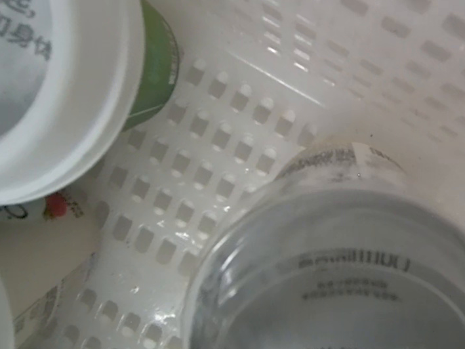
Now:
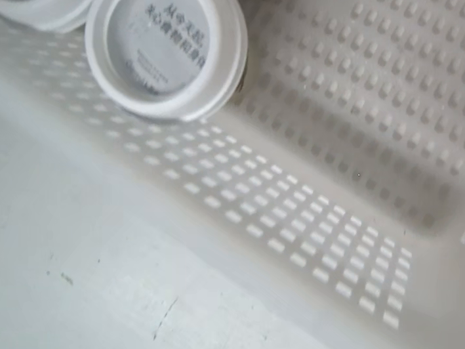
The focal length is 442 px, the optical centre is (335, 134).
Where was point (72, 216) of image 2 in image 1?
out of view
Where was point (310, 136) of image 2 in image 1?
out of view
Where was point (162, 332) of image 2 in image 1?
out of view
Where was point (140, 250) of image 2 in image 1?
out of view
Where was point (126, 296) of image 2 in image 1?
out of view
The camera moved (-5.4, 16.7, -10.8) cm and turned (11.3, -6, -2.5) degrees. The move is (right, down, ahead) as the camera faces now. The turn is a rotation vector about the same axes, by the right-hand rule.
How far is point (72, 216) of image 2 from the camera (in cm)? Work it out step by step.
In image 1: out of view, so can't triangulate
Depth ≈ 28.1 cm
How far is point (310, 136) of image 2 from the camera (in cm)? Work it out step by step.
In image 1: out of view, so can't triangulate
Depth ≈ 26.8 cm
